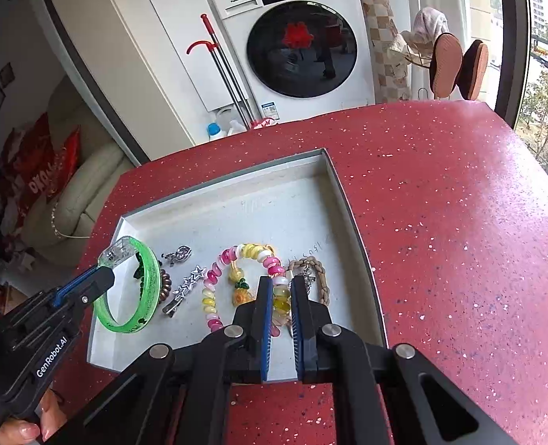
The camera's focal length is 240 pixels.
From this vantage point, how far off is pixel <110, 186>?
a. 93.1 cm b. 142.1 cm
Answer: a.
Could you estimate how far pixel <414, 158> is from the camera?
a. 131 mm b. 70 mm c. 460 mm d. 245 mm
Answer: d.
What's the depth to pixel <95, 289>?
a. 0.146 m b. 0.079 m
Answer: a.
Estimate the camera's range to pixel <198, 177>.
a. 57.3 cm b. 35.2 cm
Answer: b.
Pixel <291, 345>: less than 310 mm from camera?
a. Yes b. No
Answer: a.
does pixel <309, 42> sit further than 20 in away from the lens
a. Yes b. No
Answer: a.
